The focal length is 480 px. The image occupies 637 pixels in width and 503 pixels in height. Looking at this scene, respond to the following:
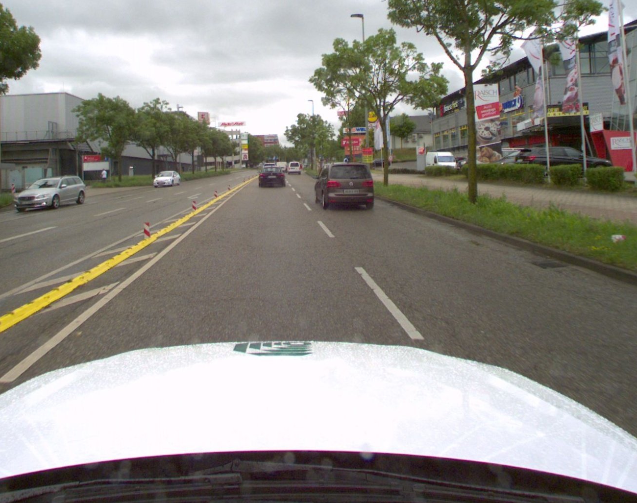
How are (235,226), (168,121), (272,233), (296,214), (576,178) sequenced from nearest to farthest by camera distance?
(272,233), (235,226), (296,214), (576,178), (168,121)

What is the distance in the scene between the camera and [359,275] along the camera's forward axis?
6.79 meters

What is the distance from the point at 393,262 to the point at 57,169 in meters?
56.8

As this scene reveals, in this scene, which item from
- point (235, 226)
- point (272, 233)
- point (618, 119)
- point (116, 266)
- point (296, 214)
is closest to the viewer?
point (116, 266)

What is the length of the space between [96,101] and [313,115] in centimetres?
2794

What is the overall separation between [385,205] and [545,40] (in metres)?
7.17

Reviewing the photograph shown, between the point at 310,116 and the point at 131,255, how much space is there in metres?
54.9

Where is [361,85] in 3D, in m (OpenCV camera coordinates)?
(1.86, -7.28, 20.71)

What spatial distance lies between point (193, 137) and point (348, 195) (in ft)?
167

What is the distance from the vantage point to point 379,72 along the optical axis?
21.7 m

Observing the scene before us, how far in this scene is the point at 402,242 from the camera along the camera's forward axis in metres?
9.63

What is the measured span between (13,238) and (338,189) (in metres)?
9.36

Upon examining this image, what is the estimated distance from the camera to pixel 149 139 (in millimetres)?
48694

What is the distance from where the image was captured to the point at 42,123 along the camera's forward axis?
2094 inches

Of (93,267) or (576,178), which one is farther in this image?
(576,178)

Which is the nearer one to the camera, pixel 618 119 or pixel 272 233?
pixel 272 233

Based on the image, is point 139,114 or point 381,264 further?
point 139,114

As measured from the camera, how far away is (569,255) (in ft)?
26.1

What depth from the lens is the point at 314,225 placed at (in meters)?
12.3

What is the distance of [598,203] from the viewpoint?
14082mm

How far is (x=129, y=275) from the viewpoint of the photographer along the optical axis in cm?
672

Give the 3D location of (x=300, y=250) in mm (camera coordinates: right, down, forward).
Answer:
(-386, -38, 8731)

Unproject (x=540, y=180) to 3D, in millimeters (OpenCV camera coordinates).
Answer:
(9395, -3103, 21464)
